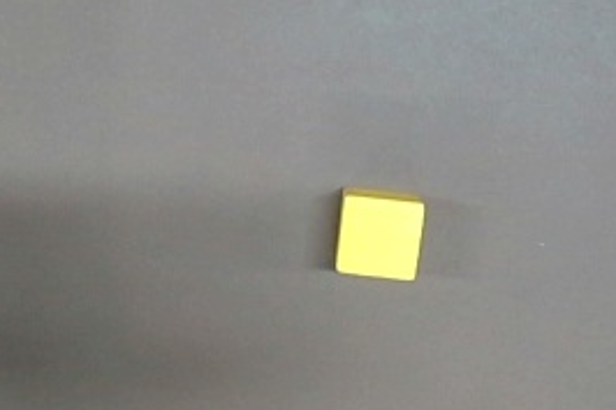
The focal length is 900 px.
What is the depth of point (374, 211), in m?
0.548
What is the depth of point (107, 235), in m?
0.603
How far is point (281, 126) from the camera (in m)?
0.584
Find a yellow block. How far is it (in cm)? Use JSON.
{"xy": [383, 225], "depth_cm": 55.0}
